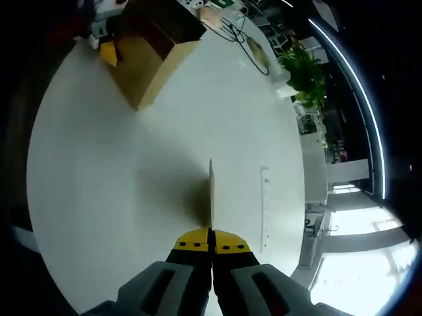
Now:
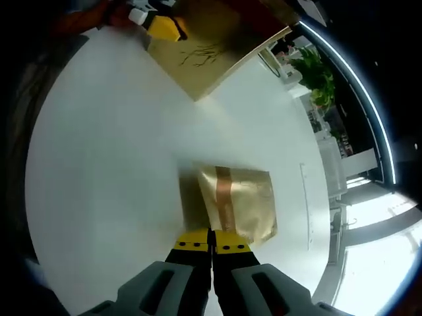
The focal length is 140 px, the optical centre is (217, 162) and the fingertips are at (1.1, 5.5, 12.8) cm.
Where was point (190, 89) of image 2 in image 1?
[133, 101]
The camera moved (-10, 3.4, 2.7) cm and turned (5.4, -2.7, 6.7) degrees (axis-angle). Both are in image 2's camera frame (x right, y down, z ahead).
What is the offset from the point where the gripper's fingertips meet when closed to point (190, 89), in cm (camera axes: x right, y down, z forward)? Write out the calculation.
Match in image 1: (133, 101)
Lens distortion: too large to triangulate
Depth by eye ≈ 16.5 cm
Right of the camera ≈ -3.6 cm
Down from the camera ≈ -9.6 cm
From the fingertips = (right, down, depth) - fingertips = (-3.6, -9.6, 16.5) - (1.1, 5.5, 12.8) = (-4.7, -15.1, 3.7) cm
Between the fingers? no
